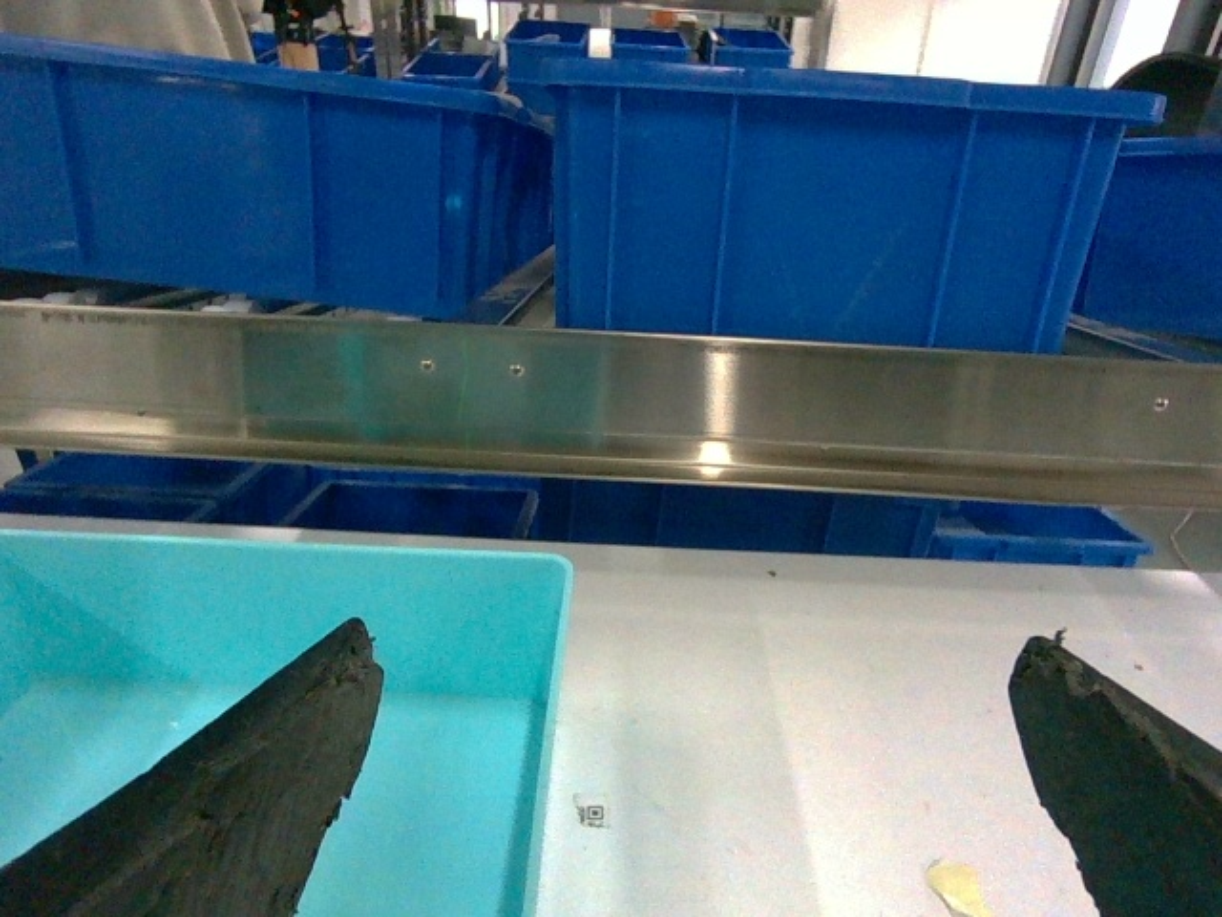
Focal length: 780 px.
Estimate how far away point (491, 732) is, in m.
0.405
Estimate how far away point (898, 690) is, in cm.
46.2
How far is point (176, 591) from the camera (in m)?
0.393
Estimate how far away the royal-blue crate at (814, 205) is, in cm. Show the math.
Actual span ~ 31.4 cm
Edges: (557, 192), (1095, 220)
Span in pixels = sqrt((1095 - 557)**2 + (220 - 192)**2) = 539 px
Distance = focal length * actual span / span in pixels = 780 * 31.4 / 539 = 45.4 cm
